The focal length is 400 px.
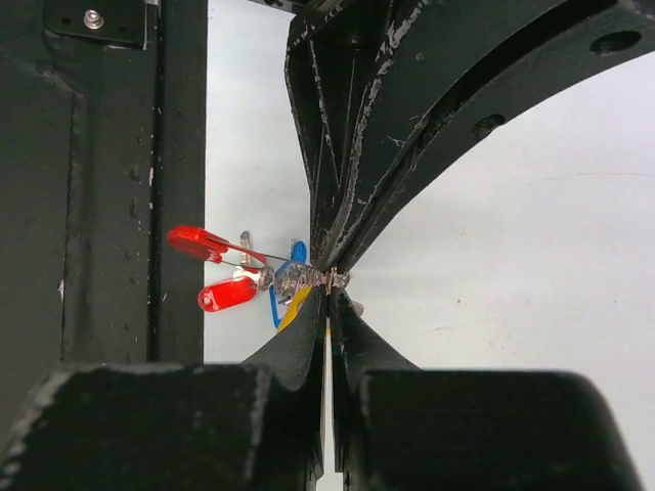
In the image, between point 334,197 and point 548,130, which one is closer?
point 334,197

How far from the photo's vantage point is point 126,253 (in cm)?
31.8

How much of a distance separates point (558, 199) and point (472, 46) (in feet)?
1.474

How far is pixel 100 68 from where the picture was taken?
12.73 inches

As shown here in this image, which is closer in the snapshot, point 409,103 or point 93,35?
point 409,103

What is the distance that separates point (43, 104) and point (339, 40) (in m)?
0.300

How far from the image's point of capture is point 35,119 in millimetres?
306

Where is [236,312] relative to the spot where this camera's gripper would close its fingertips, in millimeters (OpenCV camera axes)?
(-80, 38, 193)

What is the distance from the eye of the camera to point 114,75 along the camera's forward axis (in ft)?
1.070

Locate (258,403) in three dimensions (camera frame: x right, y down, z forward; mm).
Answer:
(-6, 13, 34)

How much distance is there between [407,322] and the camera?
38.9cm

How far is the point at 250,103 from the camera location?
363 mm

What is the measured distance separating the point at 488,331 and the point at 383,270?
13.5 cm

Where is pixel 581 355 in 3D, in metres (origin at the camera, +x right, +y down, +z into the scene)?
(0.284, 0.122, 0.450)

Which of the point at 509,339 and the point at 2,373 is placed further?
the point at 509,339

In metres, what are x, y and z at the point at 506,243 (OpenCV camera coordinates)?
(0.189, -0.005, 0.433)

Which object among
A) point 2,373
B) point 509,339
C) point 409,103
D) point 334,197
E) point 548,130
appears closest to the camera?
point 409,103

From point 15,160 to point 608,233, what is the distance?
1.979 feet

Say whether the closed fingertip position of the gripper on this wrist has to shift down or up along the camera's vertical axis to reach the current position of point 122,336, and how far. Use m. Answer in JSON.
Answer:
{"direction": "down", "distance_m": 0.052}

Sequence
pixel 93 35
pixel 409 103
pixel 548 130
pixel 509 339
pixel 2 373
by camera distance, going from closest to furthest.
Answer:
pixel 409 103 → pixel 2 373 → pixel 93 35 → pixel 509 339 → pixel 548 130

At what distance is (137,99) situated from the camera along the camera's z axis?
0.331 metres

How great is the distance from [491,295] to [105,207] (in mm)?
373

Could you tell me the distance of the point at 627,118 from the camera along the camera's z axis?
0.507 m

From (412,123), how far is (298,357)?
63 mm

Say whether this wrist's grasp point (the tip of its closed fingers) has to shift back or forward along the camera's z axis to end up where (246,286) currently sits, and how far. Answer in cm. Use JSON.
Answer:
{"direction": "forward", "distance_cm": 18.9}

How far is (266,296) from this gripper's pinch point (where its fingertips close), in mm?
211

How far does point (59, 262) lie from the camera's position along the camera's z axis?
302 mm
